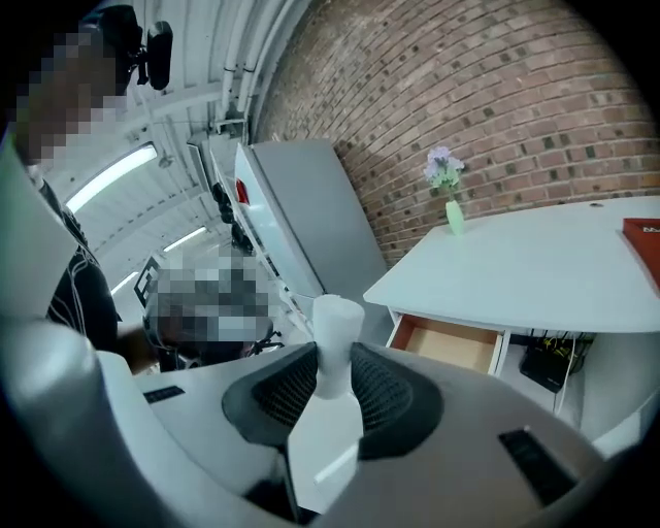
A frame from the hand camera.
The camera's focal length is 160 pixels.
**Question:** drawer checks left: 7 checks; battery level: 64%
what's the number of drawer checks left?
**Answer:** there are 7 checks left.

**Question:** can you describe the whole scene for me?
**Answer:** it's a wide, tilted view of an indoor room with a brick wall, a white desk with an open drawer and a vase of flowers on top. a tall grey cabinet or fridge stands by the wall, and people with blurred-out areas are on the left under bright ceiling lights. part of the gripper holding the camera fills the bottom of the view.

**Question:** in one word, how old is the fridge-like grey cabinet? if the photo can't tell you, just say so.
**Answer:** unknown

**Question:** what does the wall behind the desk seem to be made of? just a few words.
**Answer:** reddish-brown brick

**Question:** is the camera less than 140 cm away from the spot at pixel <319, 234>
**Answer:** yes

